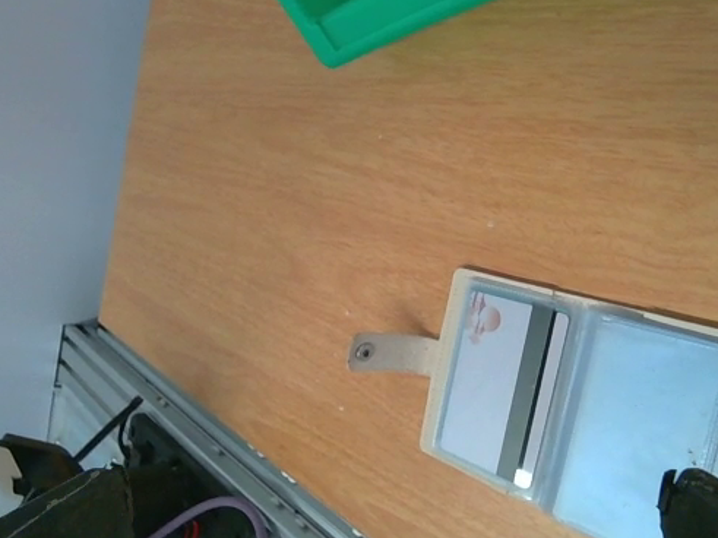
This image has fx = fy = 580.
the surface at (203, 62) depth estimate = 0.512 meters
depth order the surface at (176, 484) vs the surface at (108, 107) - farther = the surface at (108, 107)
the surface at (296, 401) camera depth = 0.397 meters
which farther the surface at (79, 332) or the surface at (323, 124) = the surface at (79, 332)
distance from the surface at (323, 124) to the surface at (108, 107) = 0.381 meters
distance from camera to the surface at (89, 247) = 0.691 meters
the surface at (176, 484)–the surface at (203, 62) distance = 0.355 meters
